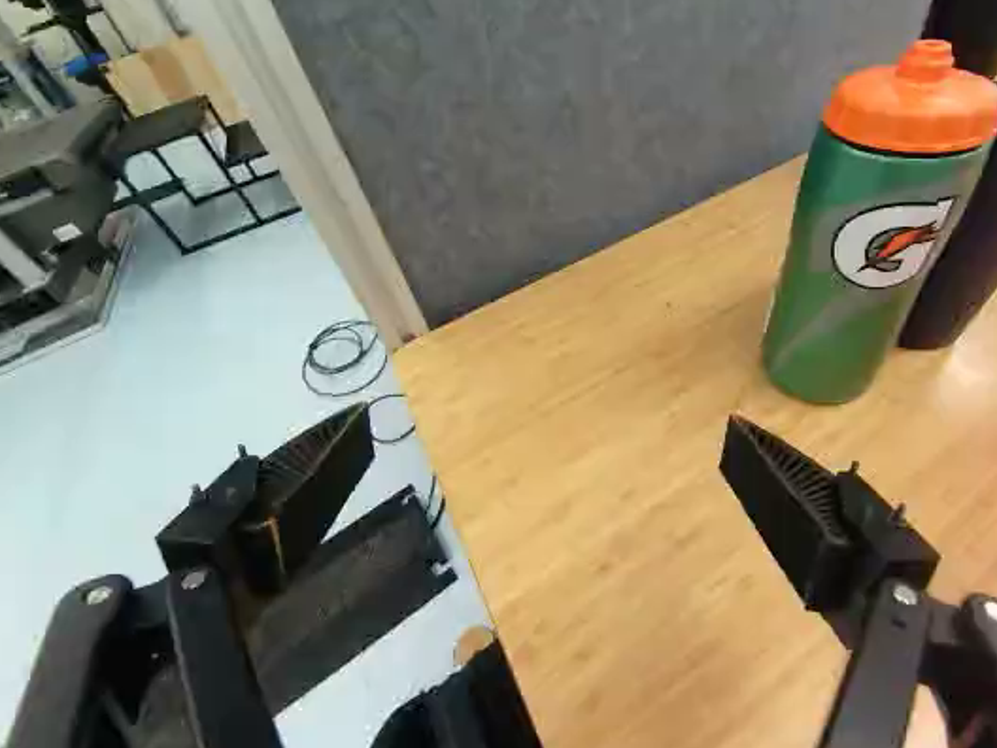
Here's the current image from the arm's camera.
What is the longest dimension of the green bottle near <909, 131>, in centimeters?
21.7 cm end to end.
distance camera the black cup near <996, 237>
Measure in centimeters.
The camera is 26.4 cm from the black cup near <996, 237>.
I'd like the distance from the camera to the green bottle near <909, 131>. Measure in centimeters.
Maybe 19.5 cm.
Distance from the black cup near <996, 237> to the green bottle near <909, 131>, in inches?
That's roughly 5.3 in.
